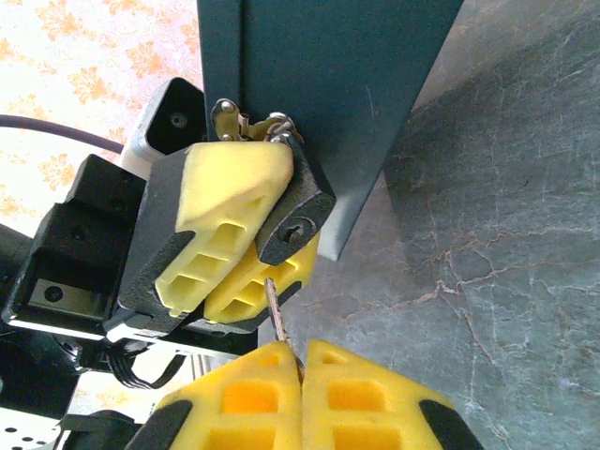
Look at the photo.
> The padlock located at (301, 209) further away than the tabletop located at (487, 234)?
no
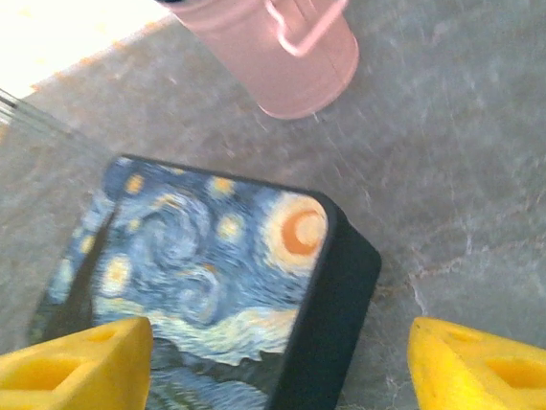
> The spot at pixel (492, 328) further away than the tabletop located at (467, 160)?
no
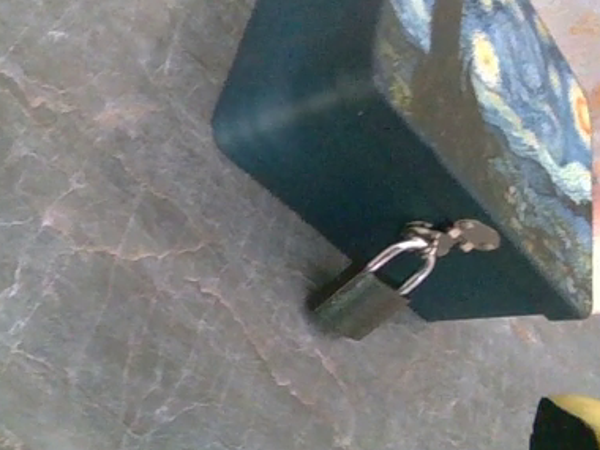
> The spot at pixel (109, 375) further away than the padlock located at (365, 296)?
no
